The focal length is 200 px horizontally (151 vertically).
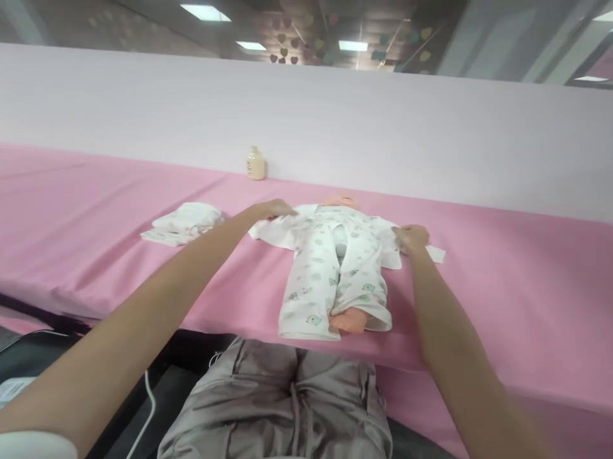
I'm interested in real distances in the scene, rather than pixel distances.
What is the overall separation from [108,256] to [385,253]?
593mm

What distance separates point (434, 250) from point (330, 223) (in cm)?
29.8

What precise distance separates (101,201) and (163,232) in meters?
0.320

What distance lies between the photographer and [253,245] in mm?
464

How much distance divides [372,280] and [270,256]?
218 mm

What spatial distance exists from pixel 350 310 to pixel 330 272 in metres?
0.081

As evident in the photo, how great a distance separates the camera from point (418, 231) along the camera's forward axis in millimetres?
441

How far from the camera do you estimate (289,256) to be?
17.08 inches

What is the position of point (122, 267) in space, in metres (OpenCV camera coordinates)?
(-0.353, 0.097, 0.376)

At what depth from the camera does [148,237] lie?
449mm

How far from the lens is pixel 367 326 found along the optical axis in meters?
0.300

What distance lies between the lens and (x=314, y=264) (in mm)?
346

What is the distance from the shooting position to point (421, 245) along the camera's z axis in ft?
1.336

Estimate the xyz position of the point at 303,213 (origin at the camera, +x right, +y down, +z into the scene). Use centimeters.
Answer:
(-0.7, -5.5, 50.6)

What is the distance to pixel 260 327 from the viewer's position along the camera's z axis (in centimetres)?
30.6

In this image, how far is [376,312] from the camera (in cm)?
30.2

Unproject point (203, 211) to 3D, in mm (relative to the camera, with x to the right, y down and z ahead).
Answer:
(-261, -60, 502)

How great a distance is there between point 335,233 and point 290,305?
0.198m
